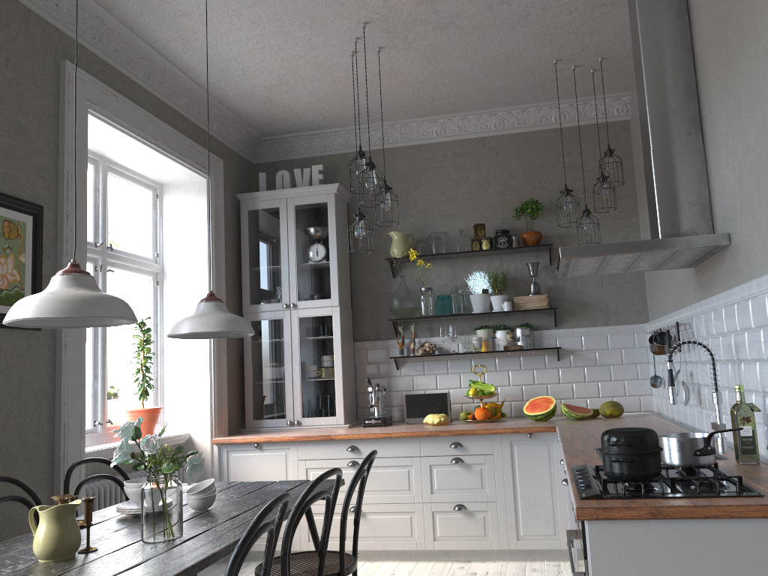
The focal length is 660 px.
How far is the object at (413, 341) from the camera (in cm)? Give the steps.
Edges: (412, 323), (412, 356)
Physical size ≈ 26.5 cm
Size in pixels = 356 - 323 = 33 px
Distance = focal length * physical size / size in pixels = 660 * 26.5 / 33 = 530.0 cm
